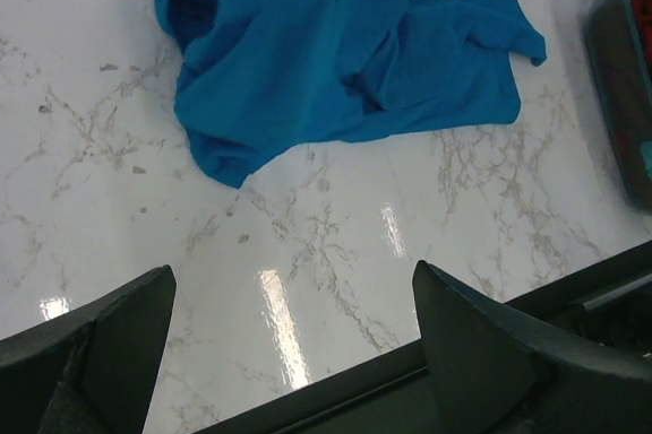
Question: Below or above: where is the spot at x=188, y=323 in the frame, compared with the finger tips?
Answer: below

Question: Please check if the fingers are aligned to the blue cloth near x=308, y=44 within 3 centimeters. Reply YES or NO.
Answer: NO

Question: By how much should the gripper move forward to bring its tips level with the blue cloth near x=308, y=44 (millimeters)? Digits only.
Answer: 253

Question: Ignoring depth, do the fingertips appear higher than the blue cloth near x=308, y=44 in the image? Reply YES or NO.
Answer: NO

